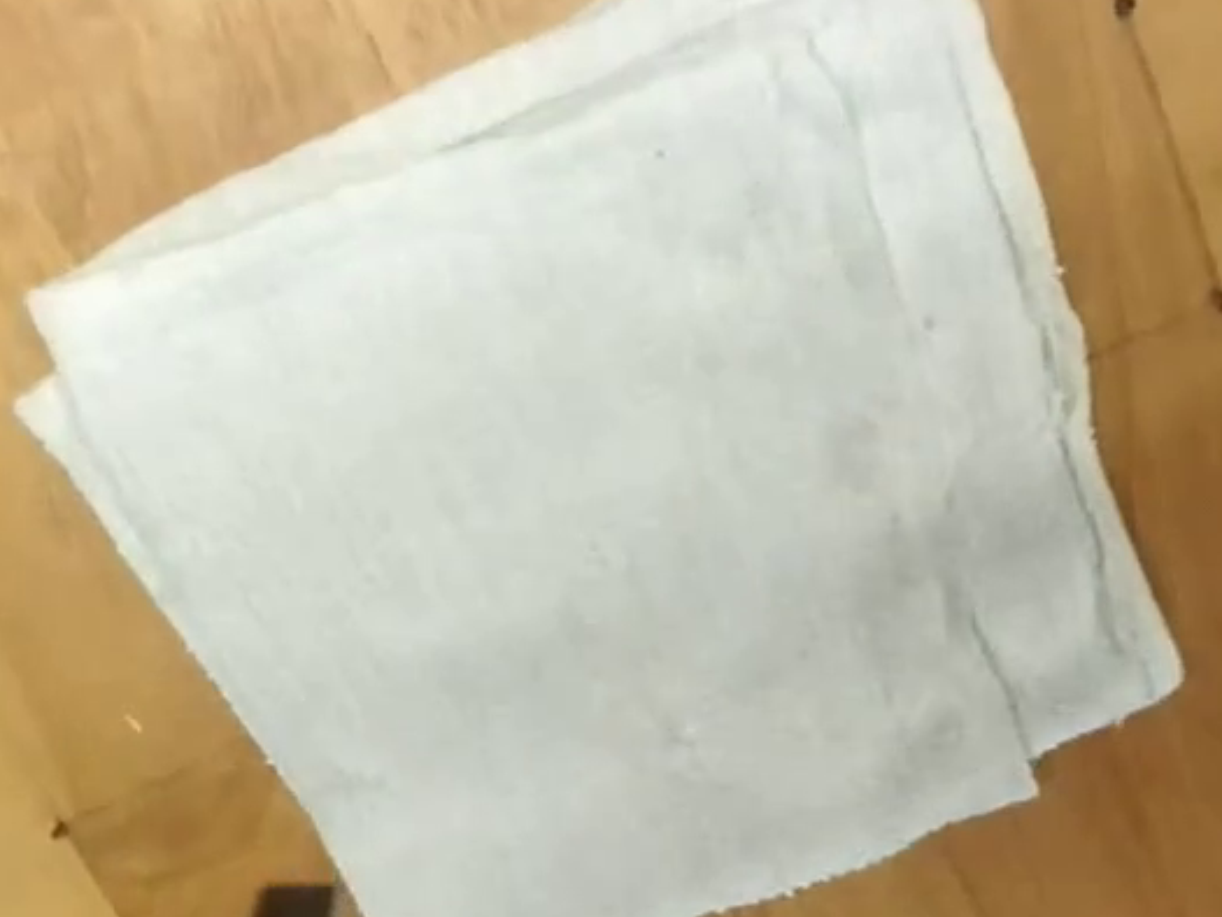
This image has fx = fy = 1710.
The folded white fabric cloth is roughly 22 centimeters across.
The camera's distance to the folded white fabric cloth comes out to 40 centimeters.
